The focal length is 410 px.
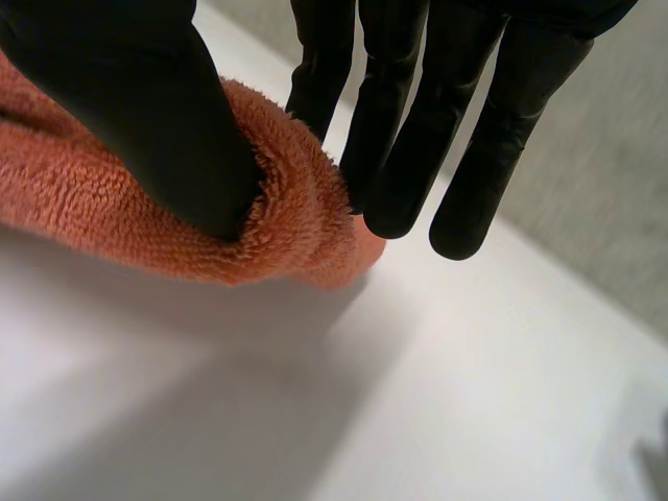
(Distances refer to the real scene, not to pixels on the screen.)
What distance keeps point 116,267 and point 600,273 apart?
1.822 ft

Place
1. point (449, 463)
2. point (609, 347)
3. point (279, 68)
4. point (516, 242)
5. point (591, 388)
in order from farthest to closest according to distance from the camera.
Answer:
point (279, 68), point (516, 242), point (609, 347), point (591, 388), point (449, 463)

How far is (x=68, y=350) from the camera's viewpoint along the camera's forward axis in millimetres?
137

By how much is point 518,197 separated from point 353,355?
41.5cm

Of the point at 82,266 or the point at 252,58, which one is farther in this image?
the point at 252,58

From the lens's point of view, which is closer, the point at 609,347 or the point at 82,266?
the point at 82,266

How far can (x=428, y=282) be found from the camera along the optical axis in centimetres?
29.1

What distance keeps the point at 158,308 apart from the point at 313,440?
0.081m

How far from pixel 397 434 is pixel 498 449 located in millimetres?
60

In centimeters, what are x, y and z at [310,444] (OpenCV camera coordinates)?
(-0.7, 7.4, 15.4)

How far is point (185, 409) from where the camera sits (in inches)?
5.55

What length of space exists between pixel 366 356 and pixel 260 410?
68mm

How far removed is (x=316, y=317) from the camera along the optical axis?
0.208 m

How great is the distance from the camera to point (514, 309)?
0.325 meters

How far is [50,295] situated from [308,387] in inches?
4.12

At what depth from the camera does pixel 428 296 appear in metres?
0.277

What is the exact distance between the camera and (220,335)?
17.2 centimetres

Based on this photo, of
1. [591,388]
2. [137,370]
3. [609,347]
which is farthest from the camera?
[609,347]

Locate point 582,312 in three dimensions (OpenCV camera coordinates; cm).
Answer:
(24.8, 6.4, 40.1)

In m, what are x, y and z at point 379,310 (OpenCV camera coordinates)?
(0.028, 0.037, 0.238)

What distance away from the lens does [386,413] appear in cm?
18.3

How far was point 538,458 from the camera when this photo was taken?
20.7 cm

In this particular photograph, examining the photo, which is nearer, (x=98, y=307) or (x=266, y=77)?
(x=98, y=307)
